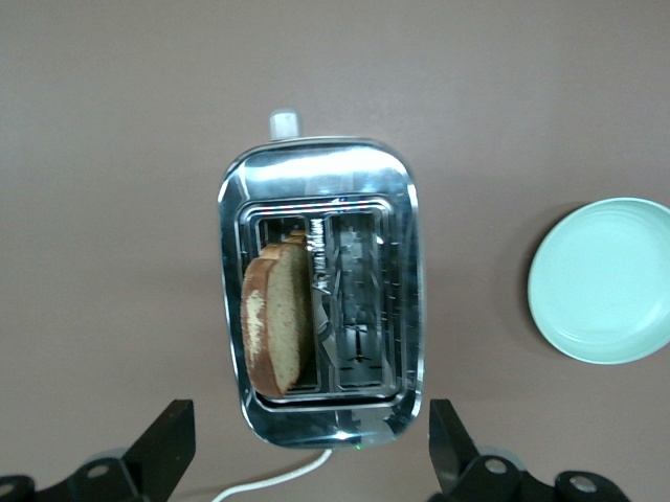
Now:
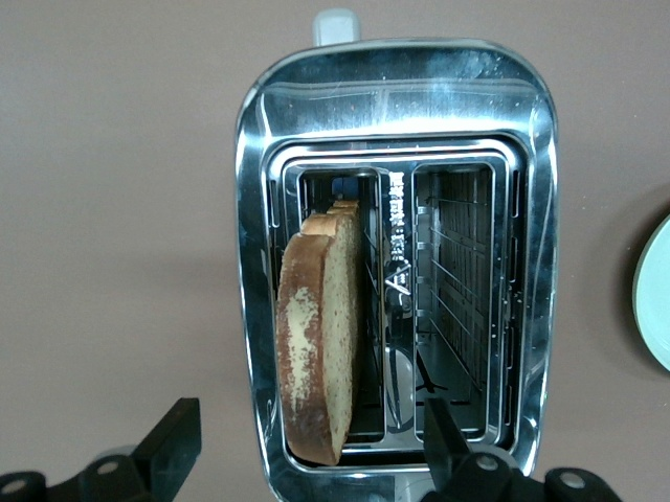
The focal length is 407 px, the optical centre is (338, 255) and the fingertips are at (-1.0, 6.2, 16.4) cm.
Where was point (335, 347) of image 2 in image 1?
[279, 326]
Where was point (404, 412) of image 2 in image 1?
[331, 371]
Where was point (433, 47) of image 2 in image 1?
[335, 143]
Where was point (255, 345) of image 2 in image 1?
[234, 328]
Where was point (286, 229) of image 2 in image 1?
[251, 255]
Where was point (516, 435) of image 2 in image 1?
[404, 384]
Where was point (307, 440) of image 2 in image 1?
[261, 379]
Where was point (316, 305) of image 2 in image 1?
[263, 300]
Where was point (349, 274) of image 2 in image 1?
[294, 282]
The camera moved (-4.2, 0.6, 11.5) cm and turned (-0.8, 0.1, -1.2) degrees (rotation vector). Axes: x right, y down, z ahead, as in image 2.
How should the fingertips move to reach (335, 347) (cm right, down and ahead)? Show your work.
In image 1: (279, 326)
Lens distortion: small
Without the rotation = (279, 326) rotated by (0.8, -0.1, 1.2) degrees = (277, 319)
Shift in x = 277 - 335 = -58 px
Pixels from centre = 277 - 338 = -61 px
Depth = (focal length · move right - pixels from centre · move ahead) / shift = (407 · (-4.2) - (-61) · 11.5) / (-58) = (-1709.4 - (-701.5)) / (-58) = -1007.9 / (-58) = 17.4 cm
Right of the camera = (x - centre x) · depth / focal length = (335 - 338) · 17.4 / 407 = -0.1 cm
Down from the camera = (y - centre y) · depth / focal length = (347 - 255) · 17.4 / 407 = 3.9 cm
Offset = (right, down, depth) - fingertips = (-0.1, 3.9, 17.4) - (-1.0, 6.2, 16.4) = (0.9, -2.3, 1.0) cm
Would closing now pinch that exact spot? no
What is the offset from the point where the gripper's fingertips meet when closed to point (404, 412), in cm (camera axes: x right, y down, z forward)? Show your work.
In image 1: (331, 371)
Lens distortion: small
Without the rotation = (331, 371) rotated by (0.8, -0.1, 1.2) degrees = (328, 365)
Shift in x = 328 - 404 = -76 px
Pixels from centre = 328 - 338 = -10 px
Depth = (focal length · move right - pixels from centre · move ahead) / shift = (407 · (-4.2) - (-10) · 11.5) / (-76) = (-1709.4 - (-115)) / (-76) = -1594.4 / (-76) = 21.0 cm
Right of the camera = (x - centre x) · depth / focal length = (404 - 338) · 21.0 / 407 = 3.4 cm
Down from the camera = (y - centre y) · depth / focal length = (412 - 255) · 21.0 / 407 = 8.1 cm
Offset = (right, down, depth) - fingertips = (3.4, 8.1, 21.0) - (-1.0, 6.2, 16.4) = (4.4, 1.9, 4.6) cm
Would closing now pinch that exact spot? no
